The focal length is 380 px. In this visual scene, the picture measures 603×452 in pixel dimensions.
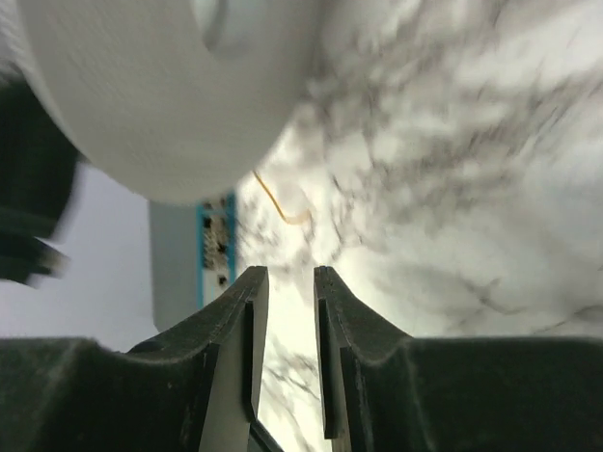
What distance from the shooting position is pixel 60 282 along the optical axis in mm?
668

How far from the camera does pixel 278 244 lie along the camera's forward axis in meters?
0.330

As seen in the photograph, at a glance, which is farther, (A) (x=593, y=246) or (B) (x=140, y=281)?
(B) (x=140, y=281)

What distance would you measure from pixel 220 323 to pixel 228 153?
140mm

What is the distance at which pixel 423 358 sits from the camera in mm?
33

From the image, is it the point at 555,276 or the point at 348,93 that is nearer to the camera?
the point at 555,276

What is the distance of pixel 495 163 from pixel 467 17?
0.217 ft

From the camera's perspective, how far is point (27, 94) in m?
0.159

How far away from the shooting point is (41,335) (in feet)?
2.167

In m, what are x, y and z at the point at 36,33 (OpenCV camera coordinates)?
(-0.075, -0.055, 0.107)

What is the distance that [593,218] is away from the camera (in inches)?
4.95

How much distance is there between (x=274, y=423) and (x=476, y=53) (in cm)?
34.2

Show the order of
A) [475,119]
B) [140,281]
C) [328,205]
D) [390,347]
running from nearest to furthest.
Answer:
[390,347] → [475,119] → [328,205] → [140,281]

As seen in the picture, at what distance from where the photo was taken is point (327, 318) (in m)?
0.095

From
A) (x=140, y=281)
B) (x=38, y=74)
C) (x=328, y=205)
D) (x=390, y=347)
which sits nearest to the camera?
(x=390, y=347)

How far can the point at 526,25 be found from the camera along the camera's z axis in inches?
5.59

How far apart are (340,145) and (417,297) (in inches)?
4.31

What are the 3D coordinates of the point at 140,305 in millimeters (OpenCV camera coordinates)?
(-313, 156, 737)

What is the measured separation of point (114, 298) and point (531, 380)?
78.6cm

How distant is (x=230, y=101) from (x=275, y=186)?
5.45 inches

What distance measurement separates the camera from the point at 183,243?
448 millimetres

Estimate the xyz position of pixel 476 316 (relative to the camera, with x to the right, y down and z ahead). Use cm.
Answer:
(7.8, 4.0, 16.7)

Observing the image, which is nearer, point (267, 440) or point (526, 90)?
point (526, 90)
